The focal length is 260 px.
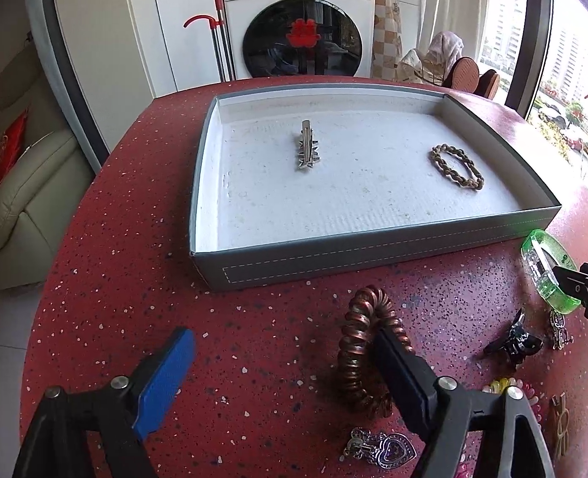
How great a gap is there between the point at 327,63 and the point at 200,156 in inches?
41.29

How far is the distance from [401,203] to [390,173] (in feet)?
0.11

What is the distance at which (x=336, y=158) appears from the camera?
206 millimetres

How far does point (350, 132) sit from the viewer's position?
0.766ft

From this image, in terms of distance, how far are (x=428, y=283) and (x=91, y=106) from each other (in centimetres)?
104.1

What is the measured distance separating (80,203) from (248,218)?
0.628 feet

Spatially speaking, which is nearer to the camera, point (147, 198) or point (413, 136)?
point (147, 198)

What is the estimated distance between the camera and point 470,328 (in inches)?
4.64

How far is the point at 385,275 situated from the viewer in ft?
0.47

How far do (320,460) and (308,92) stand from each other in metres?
0.31

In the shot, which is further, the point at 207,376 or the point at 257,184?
the point at 257,184

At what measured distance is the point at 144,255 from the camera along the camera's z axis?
158 mm

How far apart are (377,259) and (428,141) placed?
0.17m

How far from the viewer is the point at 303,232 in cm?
15.9

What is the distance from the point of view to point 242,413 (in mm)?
98

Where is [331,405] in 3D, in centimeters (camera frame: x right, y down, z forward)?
(1.8, 7.5, 10.0)

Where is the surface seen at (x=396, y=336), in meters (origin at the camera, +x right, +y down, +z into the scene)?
(0.044, 0.040, 0.098)

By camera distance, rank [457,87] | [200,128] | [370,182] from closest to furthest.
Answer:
[370,182], [200,128], [457,87]

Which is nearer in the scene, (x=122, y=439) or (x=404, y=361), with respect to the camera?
(x=122, y=439)

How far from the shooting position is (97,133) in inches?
27.60

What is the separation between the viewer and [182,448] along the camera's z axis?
0.280 feet

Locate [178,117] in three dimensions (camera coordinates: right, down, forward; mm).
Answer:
(-153, -168, 299)

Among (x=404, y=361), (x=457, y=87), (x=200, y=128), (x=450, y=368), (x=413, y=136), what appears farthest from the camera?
(x=457, y=87)
